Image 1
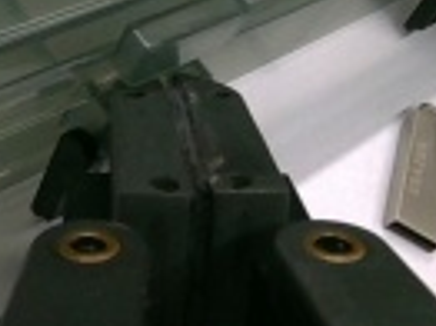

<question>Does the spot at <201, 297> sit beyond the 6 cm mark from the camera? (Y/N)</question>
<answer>Y</answer>
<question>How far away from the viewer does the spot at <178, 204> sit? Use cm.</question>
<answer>I'd estimate 7.5 cm.</answer>
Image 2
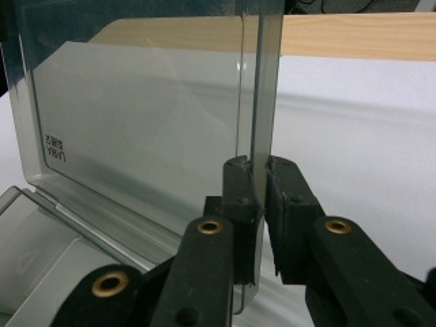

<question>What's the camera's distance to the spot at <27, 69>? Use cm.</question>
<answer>Its depth is about 19.3 cm.</answer>
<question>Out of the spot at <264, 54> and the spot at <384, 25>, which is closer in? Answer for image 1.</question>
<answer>The spot at <264, 54> is nearer the lens.</answer>
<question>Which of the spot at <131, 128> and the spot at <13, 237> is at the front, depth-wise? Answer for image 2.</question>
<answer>The spot at <131, 128> sits closer.</answer>
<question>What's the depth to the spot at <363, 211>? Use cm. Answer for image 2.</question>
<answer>It's 15.5 cm away.</answer>
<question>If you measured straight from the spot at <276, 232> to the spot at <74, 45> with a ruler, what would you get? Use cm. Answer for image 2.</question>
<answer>Around 15.6 cm, point to point.</answer>
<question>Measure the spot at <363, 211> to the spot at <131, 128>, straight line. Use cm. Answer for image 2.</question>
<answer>The distance is about 13.1 cm.</answer>
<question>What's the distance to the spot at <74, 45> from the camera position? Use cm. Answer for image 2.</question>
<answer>About 16.9 cm from the camera.</answer>
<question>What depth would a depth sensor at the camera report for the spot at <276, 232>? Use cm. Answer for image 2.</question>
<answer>8.0 cm from the camera.</answer>
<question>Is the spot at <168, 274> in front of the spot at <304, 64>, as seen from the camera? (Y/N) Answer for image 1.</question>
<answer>Y</answer>
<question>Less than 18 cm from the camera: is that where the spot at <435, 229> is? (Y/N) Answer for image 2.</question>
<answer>Y</answer>
